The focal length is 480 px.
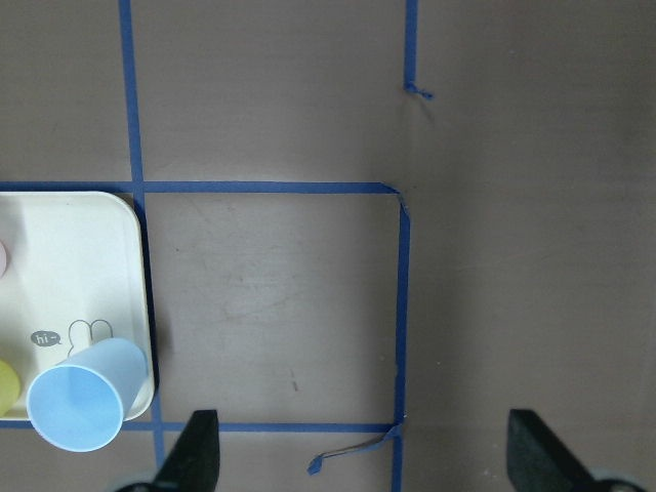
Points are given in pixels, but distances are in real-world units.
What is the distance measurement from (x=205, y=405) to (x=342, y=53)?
13.86 inches

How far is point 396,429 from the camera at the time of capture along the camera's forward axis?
1.547ft

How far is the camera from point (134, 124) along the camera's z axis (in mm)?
413

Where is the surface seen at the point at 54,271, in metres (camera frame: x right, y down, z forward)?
(-0.255, 0.021, 0.439)

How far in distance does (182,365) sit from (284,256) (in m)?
0.147

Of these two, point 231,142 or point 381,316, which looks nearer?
point 231,142

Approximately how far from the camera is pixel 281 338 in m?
0.453

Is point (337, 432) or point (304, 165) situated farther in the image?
point (337, 432)

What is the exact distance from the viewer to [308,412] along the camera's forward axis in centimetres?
46.9

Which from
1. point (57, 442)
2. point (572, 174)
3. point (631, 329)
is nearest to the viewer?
point (57, 442)

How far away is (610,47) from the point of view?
399 mm

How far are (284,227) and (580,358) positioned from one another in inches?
12.20

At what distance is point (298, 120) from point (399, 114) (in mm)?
87

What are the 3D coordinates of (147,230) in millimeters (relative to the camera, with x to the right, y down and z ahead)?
(-167, -16, 432)

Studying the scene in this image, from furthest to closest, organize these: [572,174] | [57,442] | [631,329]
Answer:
[631,329] > [572,174] > [57,442]

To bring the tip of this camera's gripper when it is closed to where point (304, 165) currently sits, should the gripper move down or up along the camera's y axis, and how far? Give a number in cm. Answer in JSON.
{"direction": "up", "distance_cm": 13.0}

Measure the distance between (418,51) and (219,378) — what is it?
35.0 centimetres

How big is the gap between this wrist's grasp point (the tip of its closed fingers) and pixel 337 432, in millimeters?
337

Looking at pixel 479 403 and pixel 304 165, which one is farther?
pixel 479 403

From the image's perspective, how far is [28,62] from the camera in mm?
402

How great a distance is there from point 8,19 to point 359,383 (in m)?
0.445

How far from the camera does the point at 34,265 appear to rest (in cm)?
43.8

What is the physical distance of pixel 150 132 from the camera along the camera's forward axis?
1.359ft

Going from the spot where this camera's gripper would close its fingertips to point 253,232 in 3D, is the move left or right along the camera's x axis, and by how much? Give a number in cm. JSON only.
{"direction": "left", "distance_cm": 8.2}

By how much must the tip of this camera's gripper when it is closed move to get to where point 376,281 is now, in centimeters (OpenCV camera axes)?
(3.0, -2.6, 28.1)

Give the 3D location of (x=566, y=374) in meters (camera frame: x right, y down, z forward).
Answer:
(0.228, 0.123, 0.460)

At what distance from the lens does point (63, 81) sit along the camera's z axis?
1.330ft
